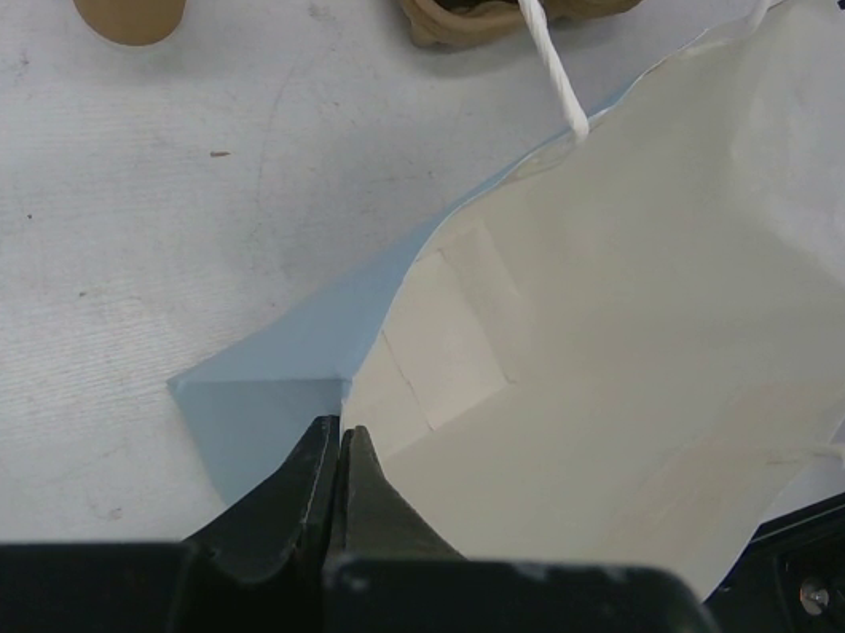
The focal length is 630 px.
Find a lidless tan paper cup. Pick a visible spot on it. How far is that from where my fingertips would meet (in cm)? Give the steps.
Where the fingertips would meet: pixel (340, 436), depth: about 14.9 cm
Lidless tan paper cup: pixel (133, 10), depth: about 34.3 cm
Forward = object depth - fingertip depth = 34.3 - 14.9 = 19.4 cm
Right of the fingertips: about -12.1 cm
Down from the fingertips: about -21.3 cm
Straight-line distance = sqrt(forward^2 + right^2 + down^2) = sqrt(19.4^2 + (-12.1)^2 + (-21.3)^2) = 31.2 cm
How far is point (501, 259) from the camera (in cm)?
39.7
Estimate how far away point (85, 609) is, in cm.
3.1
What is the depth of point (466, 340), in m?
0.42
